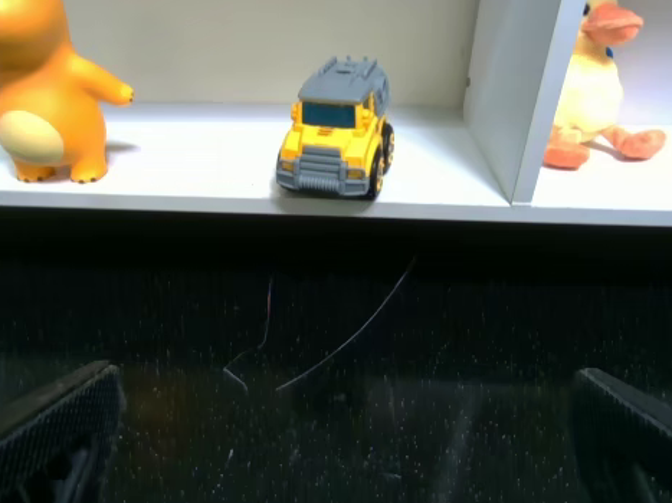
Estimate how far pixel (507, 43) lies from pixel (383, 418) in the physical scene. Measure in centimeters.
It comes to 25.7 cm.
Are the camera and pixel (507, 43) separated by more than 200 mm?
yes
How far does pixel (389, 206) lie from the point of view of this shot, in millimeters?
About 297 mm from the camera.
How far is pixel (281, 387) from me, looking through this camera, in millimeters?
Close to 294 mm.
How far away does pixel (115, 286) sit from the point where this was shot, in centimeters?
The depth is 37.6 cm.
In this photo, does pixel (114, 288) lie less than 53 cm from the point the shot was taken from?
yes
